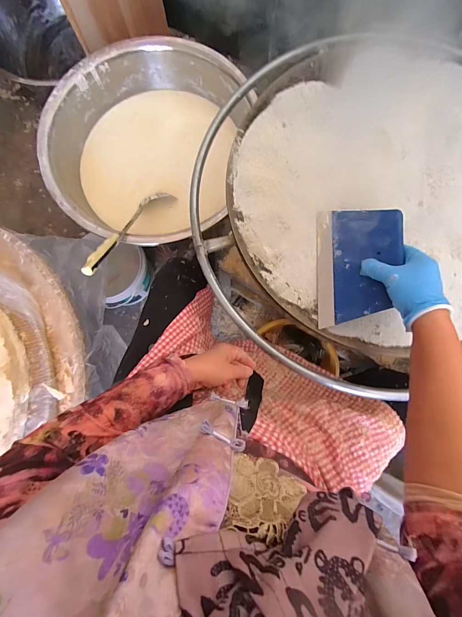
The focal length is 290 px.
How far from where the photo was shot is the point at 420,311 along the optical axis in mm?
357

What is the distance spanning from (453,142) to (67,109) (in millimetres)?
864

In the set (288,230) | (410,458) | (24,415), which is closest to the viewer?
(410,458)

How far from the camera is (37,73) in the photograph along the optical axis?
47.00 inches

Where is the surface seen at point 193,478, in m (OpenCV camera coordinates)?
(-0.025, 0.114, 0.197)

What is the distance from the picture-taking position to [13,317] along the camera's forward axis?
647 millimetres

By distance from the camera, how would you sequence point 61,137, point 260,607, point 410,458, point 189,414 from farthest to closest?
point 61,137 → point 410,458 → point 189,414 → point 260,607

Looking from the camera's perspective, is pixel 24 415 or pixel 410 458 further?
pixel 24 415

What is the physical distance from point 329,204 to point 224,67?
524 mm

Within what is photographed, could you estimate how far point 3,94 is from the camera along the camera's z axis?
114.1 cm

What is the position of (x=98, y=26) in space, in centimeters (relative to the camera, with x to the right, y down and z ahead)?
(-37.2, -79.2, 82.4)

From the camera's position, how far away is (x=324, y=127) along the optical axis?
0.527 m

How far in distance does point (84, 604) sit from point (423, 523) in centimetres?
30.5

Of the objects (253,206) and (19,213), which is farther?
(19,213)

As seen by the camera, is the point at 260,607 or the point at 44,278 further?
the point at 44,278

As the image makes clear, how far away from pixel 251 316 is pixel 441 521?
78.6 centimetres

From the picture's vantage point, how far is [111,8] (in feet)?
2.731

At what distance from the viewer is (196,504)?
7.43 inches

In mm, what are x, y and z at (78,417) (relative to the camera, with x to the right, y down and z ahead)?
(-183, 131, 353)

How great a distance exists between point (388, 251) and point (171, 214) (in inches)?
24.23

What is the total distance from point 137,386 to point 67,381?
35.6 centimetres

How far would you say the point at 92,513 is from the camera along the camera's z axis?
0.186 m

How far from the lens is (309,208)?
0.506m
